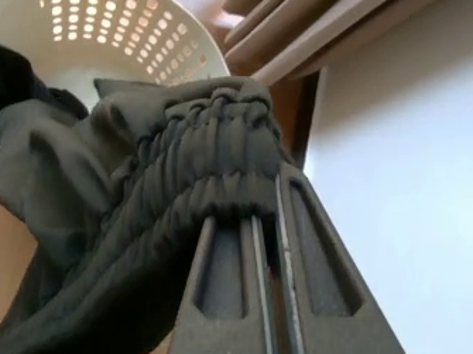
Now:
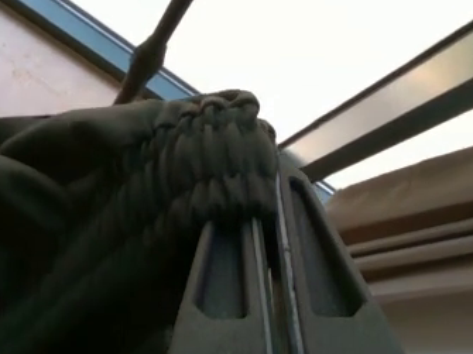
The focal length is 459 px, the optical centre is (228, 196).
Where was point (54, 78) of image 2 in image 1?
out of view
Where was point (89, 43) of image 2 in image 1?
out of view
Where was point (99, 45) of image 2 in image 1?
out of view
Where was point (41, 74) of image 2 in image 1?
out of view
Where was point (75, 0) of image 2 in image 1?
out of view
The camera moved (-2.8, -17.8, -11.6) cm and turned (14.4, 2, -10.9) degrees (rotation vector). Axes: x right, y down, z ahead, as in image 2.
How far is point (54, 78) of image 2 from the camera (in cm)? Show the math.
Same point in image 1: out of view, so can't triangulate
Depth by eye ≈ 127.1 cm
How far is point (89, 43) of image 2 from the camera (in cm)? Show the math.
Same point in image 1: out of view, so can't triangulate
Depth by eye ≈ 128.6 cm
